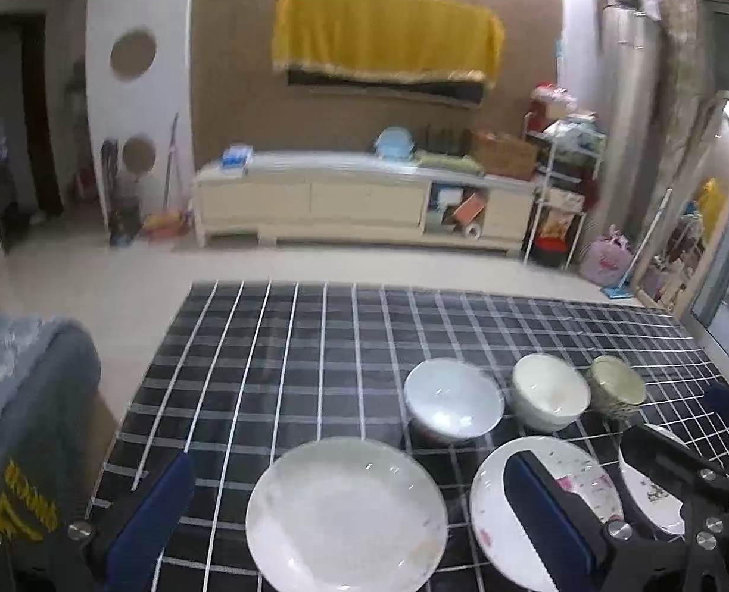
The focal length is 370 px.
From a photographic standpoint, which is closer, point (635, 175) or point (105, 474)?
point (105, 474)

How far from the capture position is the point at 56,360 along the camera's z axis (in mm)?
493

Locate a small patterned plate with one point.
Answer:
(654, 489)

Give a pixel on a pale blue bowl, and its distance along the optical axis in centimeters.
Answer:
(452, 398), 44.4 centimeters

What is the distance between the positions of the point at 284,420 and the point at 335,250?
4.873 ft

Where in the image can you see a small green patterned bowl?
(617, 388)

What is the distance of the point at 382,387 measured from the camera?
0.486 meters

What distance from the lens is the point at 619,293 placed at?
186.3 centimetres

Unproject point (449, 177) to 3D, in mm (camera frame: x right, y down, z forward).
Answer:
(437, -622, 1791)

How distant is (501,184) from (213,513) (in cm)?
195.8

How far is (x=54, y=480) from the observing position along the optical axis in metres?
0.396

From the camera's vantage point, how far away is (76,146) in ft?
7.639

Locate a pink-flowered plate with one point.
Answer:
(568, 481)

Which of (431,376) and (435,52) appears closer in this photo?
(431,376)

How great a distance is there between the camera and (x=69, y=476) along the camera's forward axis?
1.482 ft

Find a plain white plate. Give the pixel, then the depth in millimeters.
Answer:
[347,522], 308 millimeters

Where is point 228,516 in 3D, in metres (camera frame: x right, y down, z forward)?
(-0.138, 0.222, 0.304)

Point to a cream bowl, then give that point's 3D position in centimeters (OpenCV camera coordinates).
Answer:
(550, 391), at (27.0, 12.9, 46.4)

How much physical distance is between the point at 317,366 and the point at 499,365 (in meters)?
0.284

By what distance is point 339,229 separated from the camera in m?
1.862

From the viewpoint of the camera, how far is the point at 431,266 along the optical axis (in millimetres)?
1810

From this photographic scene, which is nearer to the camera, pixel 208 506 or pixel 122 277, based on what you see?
pixel 208 506

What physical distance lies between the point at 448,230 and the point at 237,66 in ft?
4.907
